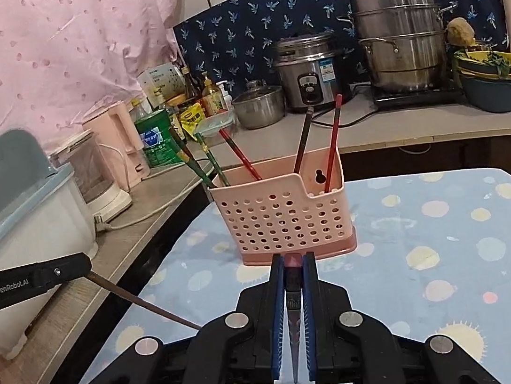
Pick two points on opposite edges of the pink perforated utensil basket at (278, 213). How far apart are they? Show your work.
True span ≈ 18.1 cm
Edges: (226, 224), (346, 198)
Span in pixels = √((346 − 226)² + (224 − 198)²) = 123 px
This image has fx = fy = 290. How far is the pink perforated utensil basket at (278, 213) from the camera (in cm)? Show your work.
Depth = focal length × true span / span in pixels = 290 × 18.1 / 123 = 42.7 cm
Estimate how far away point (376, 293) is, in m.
0.345
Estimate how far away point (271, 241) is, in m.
0.429
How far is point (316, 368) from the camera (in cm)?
6.3
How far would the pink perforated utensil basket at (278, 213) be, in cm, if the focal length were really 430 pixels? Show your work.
Depth = focal length × true span / span in pixels = 430 × 18.1 / 123 = 63.3 cm
